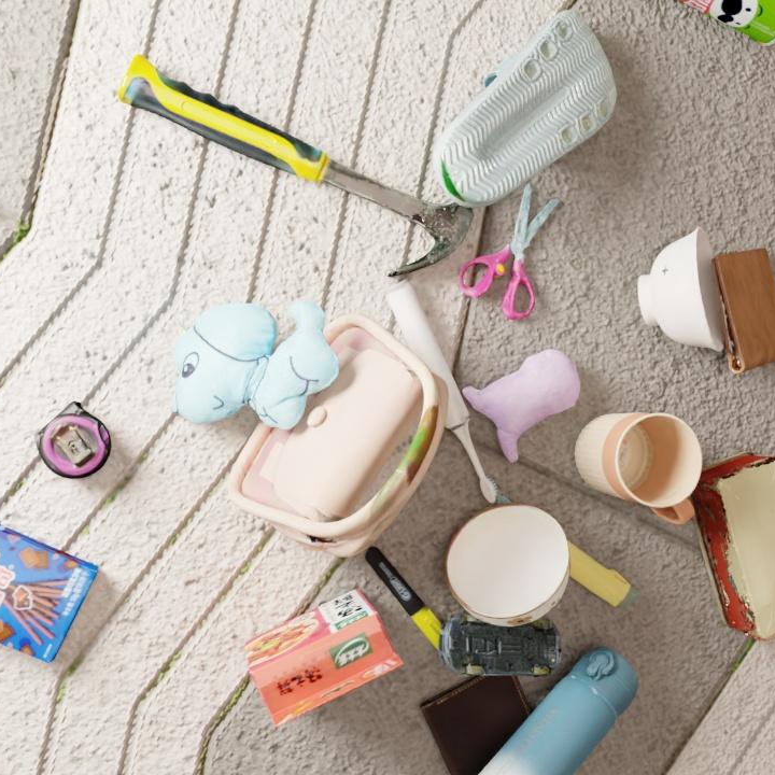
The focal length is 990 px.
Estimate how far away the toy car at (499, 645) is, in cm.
91.3
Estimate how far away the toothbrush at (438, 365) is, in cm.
90.8
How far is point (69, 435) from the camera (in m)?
0.803
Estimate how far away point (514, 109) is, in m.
0.862
